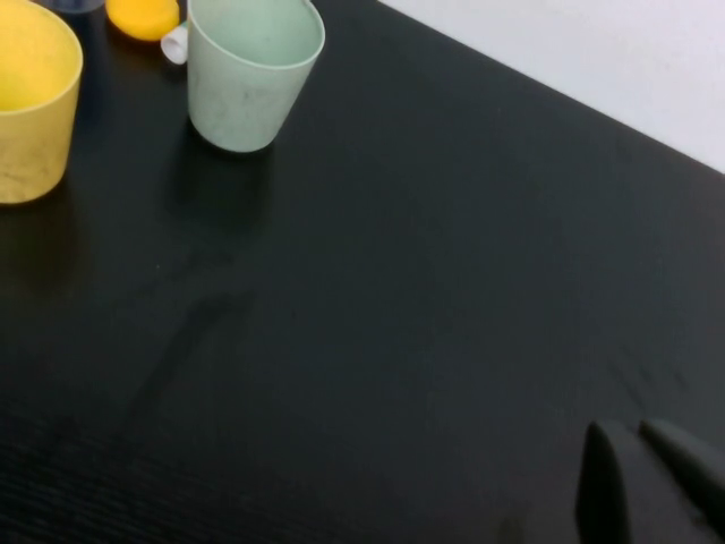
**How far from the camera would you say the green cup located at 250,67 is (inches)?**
The depth is 15.1 in.

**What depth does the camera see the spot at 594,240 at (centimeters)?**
The depth is 54.0 cm.

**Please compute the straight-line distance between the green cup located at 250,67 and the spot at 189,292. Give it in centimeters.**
Just about 13.2 cm.

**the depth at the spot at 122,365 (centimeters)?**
36.0 cm or so.

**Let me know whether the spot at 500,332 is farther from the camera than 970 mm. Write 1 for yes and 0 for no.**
0

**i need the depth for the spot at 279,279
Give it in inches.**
Roughly 16.6 in.

